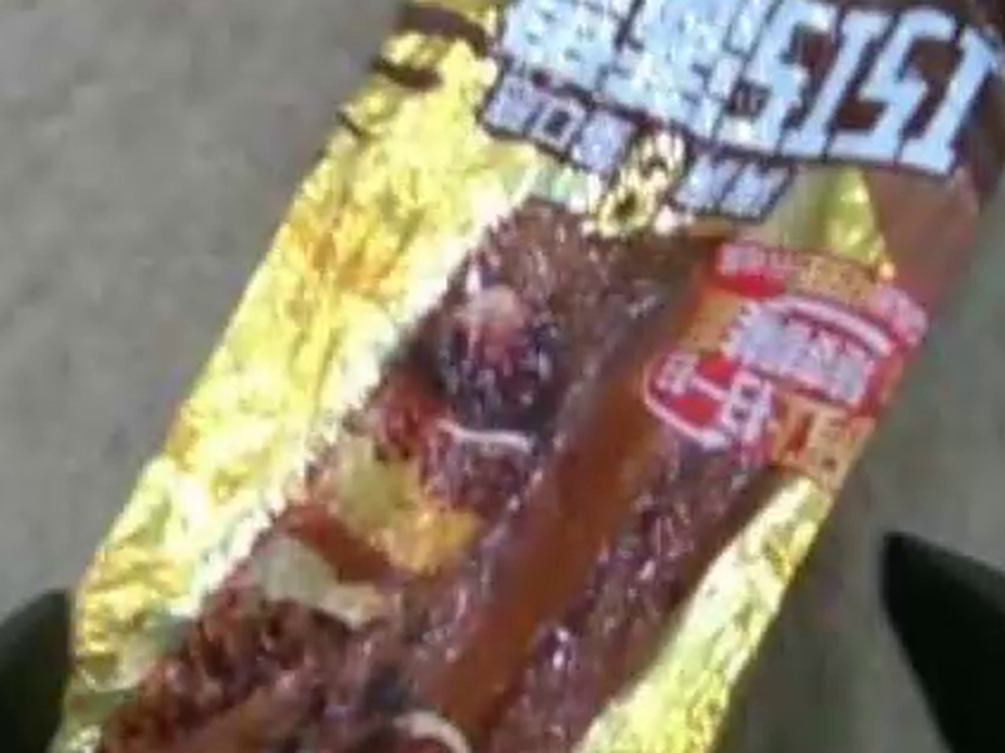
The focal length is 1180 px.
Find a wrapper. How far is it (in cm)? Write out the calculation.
Pixel: (426, 609)
Edges: (146, 471), (712, 741)
Apparent span = sqrt((712 - 146)^2 + (741 - 471)^2) = 627 px
Actual span ≈ 7.0 cm
Depth = focal length * actual span / apparent span = 1180 * 7.0 / 627 = 13.2 cm
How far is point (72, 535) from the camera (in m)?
0.152
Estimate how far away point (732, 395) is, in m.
0.128
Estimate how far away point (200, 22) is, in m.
0.166
